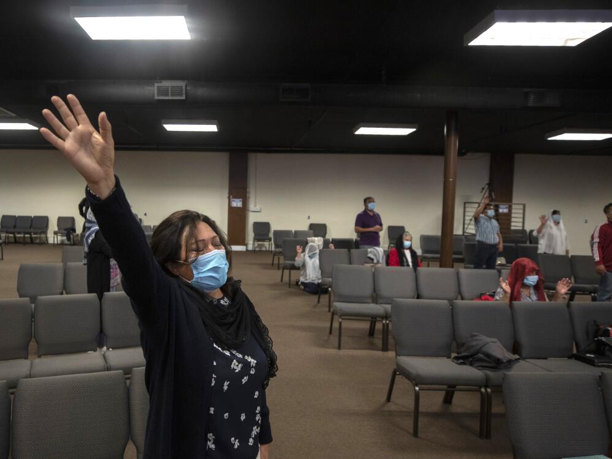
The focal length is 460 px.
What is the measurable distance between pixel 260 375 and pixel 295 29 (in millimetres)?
4991

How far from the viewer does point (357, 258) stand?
7476 millimetres

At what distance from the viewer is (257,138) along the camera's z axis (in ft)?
43.9

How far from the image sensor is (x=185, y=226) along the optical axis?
1382 mm

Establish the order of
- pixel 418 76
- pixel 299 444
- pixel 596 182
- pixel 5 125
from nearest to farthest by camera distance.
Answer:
pixel 299 444, pixel 418 76, pixel 5 125, pixel 596 182

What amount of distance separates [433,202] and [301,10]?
11.7 metres

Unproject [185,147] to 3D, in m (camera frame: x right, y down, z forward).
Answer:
(-3.93, -2.66, 15.23)

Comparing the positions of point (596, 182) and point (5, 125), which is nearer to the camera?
point (5, 125)

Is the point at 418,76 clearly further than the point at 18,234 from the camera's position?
No

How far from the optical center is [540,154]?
15418mm

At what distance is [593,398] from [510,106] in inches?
234

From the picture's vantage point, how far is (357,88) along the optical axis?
282 inches

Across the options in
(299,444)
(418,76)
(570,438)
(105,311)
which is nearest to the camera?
(570,438)

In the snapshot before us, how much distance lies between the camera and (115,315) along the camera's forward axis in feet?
12.3

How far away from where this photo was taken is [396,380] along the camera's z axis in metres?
4.26

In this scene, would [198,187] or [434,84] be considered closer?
[434,84]

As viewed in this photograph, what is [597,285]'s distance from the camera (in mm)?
7056

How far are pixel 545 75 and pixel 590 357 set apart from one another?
16.5 feet

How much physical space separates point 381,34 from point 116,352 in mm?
4548

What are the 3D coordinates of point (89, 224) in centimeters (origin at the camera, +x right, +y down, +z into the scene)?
(-181, -4, 394)

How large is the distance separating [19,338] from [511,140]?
12.6 meters

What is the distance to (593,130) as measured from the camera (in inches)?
395

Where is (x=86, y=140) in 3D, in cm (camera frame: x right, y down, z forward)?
(-44, -18, 95)
